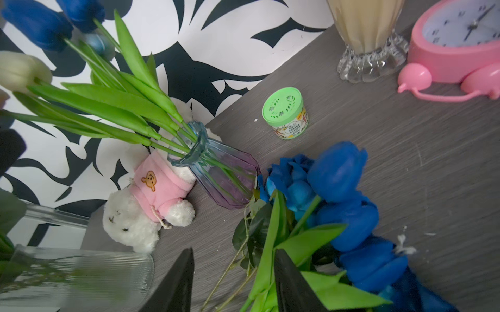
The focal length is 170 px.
side shift to align with the dark-blue tulip at (x=334, y=174): Right: 66 millimetres
the dark-blue tulip at (x=334, y=174) vert. offset from the tool axis, wrist cam: Up: 21 millimetres
tool tip to the blue tulip at (x=356, y=212) along axis: 37 millimetres
L/R of the blue tulip at (x=356, y=212) w.r.t. gripper: Right
the dark-blue tulip at (x=334, y=174) offset from the fingertips along pointing direction: 45 millimetres
